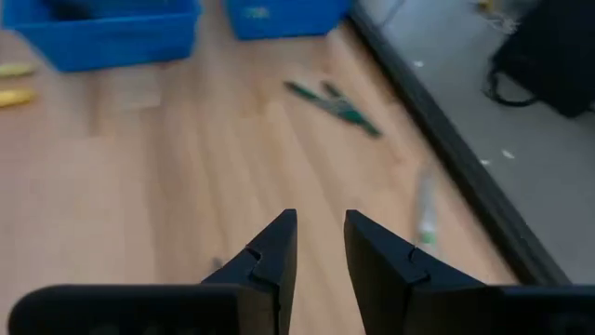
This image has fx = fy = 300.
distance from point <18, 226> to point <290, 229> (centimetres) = 23.3
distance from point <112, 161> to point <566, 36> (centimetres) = 217.2
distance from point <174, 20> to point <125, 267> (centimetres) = 21.8
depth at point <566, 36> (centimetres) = 157.3
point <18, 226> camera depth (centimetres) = 21.2
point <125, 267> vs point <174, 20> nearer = point <125, 267>
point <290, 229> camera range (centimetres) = 8.7
